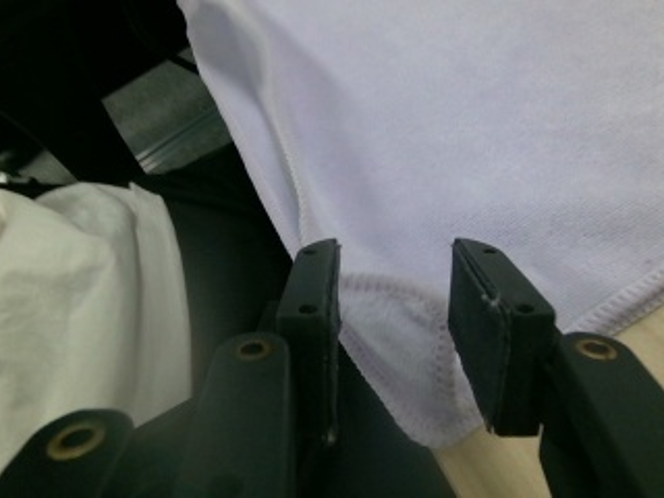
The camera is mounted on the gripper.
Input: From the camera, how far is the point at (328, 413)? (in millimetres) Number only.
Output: 79
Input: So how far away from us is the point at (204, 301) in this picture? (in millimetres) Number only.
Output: 263
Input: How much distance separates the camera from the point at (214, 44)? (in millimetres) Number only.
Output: 268
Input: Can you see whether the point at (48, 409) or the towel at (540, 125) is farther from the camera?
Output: point at (48, 409)
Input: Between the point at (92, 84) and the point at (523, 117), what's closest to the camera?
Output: point at (523, 117)
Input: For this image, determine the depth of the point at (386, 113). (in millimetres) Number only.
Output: 207
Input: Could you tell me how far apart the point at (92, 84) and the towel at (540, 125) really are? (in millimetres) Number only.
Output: 455
